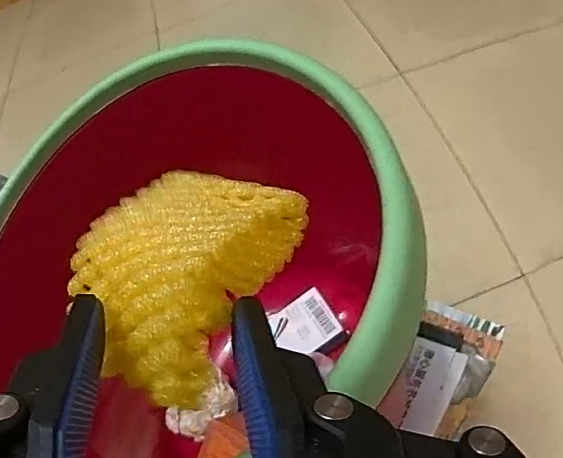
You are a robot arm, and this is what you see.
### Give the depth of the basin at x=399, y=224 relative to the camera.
7.0 inches

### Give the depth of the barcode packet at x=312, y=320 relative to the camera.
16.3 inches

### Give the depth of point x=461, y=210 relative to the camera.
31.5 inches

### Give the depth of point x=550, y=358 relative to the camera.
24.9 inches

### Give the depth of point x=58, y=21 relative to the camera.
59.7 inches

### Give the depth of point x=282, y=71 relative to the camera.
9.5 inches

